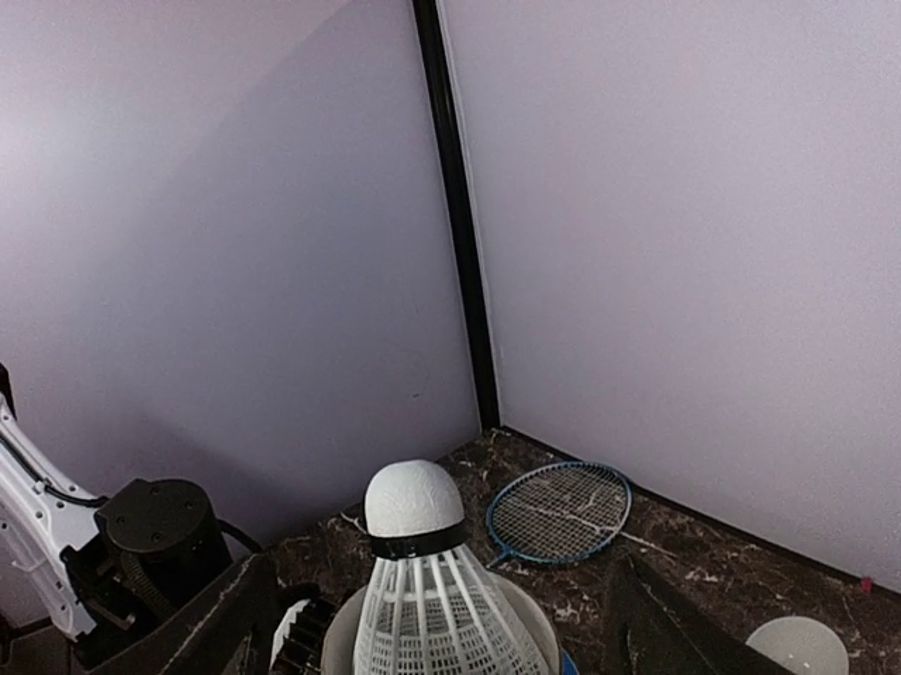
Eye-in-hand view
(1) Relative move from jaws to the feathered conical shuttlecock?
Solution: That's 0.001 metres to the left, 0.031 metres down and 0.010 metres forward.
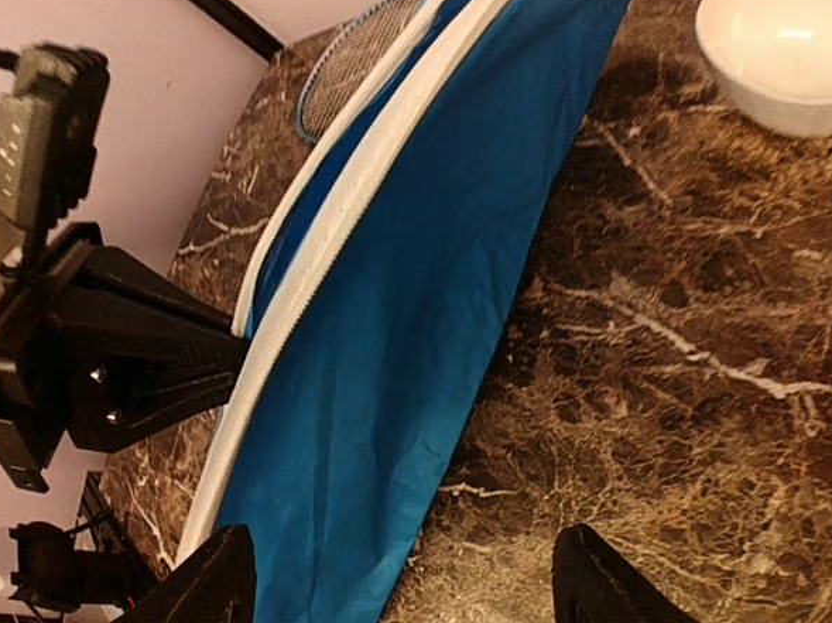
(2) Relative move from jaws to the small white bowl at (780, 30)?
Solution: That's 0.225 metres to the right, 0.153 metres up and 0.186 metres forward.
